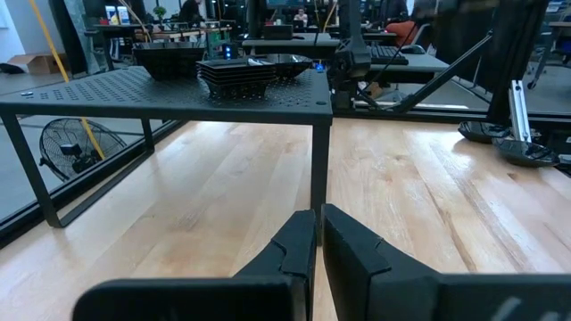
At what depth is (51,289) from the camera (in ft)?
0.91

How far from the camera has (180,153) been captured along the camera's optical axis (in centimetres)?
55.5

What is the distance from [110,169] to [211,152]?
173 mm

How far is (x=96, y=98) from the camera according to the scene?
0.28 m

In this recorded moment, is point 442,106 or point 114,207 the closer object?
point 114,207

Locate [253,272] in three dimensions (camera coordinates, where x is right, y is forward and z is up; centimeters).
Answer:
(-0.7, 5.9, -2.2)

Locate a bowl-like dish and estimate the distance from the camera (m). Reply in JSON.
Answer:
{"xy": [170, 57], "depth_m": 0.360}

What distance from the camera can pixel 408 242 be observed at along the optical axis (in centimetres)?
33.2

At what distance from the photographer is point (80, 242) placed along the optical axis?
13.24 inches

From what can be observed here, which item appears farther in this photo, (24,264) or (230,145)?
(230,145)

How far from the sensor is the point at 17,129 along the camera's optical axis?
11.34 inches

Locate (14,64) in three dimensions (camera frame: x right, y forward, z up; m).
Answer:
(-3.489, 3.657, 1.265)

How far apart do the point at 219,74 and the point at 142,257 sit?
0.21 meters

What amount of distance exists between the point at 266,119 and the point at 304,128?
16.67 inches

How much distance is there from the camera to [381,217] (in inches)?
14.82

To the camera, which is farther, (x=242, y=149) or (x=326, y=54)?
(x=326, y=54)

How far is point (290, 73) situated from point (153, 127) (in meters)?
0.40

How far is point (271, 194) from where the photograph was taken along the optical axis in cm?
42.7
